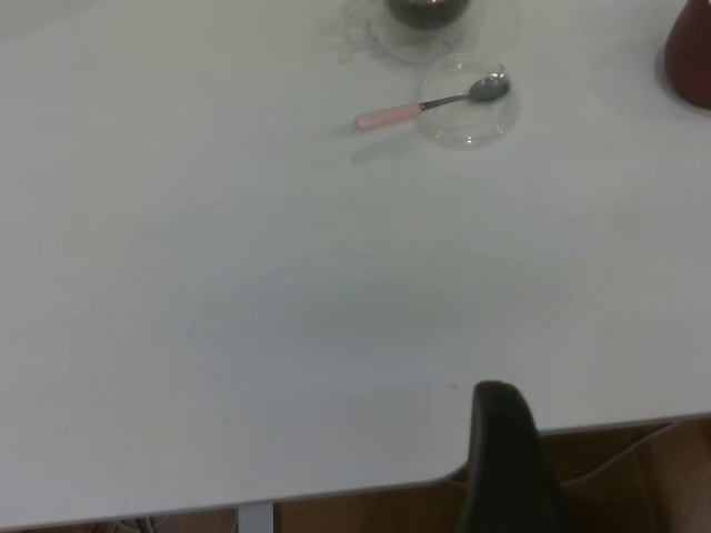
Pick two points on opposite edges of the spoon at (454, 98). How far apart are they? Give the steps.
Actual size ≈ 13.2 cm
Endpoints: (359, 128), (509, 82)
Size in pixels = sqrt((509 - 359)^2 + (128 - 82)^2) = 157 px
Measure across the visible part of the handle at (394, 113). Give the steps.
Actual size ≈ 5.7 cm
Endpoints: (354, 125), (420, 106)
Size in pixels = sqrt((420 - 354)^2 + (125 - 106)^2) = 69 px
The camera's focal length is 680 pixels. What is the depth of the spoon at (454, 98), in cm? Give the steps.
Distance from the camera = focal length * actual size / size in pixels = 680 * 13.2 / 157 = 57.2 cm
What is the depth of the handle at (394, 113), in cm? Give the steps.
Distance from the camera = focal length * actual size / size in pixels = 680 * 5.7 / 69 = 56.2 cm
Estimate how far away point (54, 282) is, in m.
0.524
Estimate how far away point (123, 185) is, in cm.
55.6
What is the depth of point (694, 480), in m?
1.082
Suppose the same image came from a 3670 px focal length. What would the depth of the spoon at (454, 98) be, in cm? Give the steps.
Distance from the camera = focal length * actual size / size in pixels = 3670 * 13.2 / 157 = 308.6 cm
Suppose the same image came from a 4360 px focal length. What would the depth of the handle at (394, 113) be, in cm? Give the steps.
Distance from the camera = focal length * actual size / size in pixels = 4360 * 5.7 / 69 = 360.2 cm
